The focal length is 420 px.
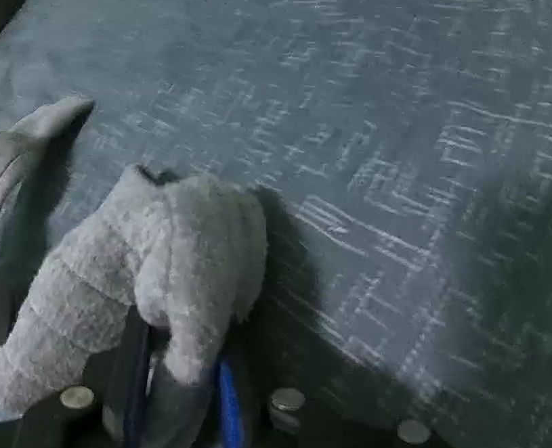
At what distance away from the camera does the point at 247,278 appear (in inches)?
5.03

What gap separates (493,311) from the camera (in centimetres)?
10.6

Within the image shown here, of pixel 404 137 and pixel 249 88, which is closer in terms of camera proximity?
pixel 404 137

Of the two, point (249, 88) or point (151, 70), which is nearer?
point (249, 88)

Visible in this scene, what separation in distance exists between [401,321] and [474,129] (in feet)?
0.224

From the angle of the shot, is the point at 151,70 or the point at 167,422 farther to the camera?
the point at 151,70

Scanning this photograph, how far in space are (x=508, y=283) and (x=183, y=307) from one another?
0.302ft

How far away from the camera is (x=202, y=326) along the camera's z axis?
0.338ft

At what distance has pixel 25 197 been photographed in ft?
0.916

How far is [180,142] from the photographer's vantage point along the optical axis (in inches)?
8.30

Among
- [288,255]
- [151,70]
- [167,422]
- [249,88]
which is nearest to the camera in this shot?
[167,422]

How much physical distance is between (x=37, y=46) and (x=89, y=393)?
21.48 inches

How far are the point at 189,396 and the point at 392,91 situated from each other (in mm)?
129

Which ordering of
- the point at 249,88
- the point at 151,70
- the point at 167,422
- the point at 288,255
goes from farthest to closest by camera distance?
the point at 151,70
the point at 249,88
the point at 288,255
the point at 167,422

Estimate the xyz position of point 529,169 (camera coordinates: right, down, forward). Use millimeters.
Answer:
(83, -16, 115)

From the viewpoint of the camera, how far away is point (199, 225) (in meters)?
0.117

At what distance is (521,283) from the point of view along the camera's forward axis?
4.12 inches

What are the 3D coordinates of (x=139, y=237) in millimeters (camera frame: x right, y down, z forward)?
(-41, 4, 120)

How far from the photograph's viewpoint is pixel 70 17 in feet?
1.431

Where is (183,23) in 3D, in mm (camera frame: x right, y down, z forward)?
(-61, -144, 269)

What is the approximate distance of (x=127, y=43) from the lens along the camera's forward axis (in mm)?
307

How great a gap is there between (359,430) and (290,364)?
5.4 centimetres

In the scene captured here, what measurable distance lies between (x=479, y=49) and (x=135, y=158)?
0.188 meters
